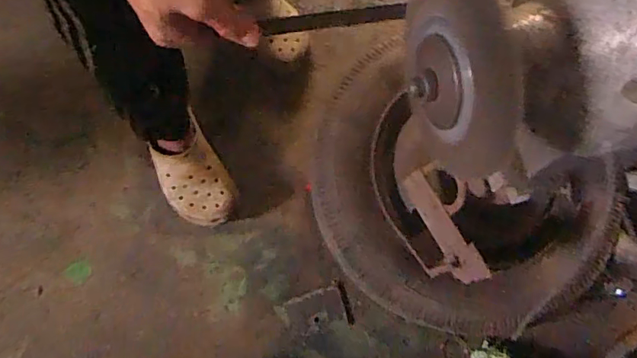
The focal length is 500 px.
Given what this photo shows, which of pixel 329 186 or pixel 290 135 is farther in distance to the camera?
pixel 290 135

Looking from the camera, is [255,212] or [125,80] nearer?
[125,80]

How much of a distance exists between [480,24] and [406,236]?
0.480 m

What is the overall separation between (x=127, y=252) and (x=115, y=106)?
0.863 ft

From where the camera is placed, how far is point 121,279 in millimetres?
832

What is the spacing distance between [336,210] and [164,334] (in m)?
0.350

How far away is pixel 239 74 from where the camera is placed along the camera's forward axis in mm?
892

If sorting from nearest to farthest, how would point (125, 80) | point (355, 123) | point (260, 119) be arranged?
point (125, 80), point (355, 123), point (260, 119)

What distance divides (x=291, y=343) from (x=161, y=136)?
0.396 meters

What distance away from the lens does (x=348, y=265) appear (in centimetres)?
76.6

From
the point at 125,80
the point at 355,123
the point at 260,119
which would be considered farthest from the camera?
the point at 260,119

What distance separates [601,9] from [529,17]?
0.045 metres

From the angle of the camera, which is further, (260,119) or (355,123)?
(260,119)

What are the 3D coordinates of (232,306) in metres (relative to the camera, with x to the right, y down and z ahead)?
(-0.144, 0.215, 0.833)

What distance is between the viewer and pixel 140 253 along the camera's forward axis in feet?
2.776

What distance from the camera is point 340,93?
0.818 m

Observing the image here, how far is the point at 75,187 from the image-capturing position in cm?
86.3

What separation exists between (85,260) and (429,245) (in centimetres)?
56.7

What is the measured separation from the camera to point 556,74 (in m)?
0.339

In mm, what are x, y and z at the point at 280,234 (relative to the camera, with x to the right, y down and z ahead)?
(-68, 98, 875)

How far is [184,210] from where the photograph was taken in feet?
2.720

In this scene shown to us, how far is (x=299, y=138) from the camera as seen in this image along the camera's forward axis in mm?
906

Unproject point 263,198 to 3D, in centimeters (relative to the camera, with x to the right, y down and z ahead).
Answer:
(-9.9, 3.5, 88.5)
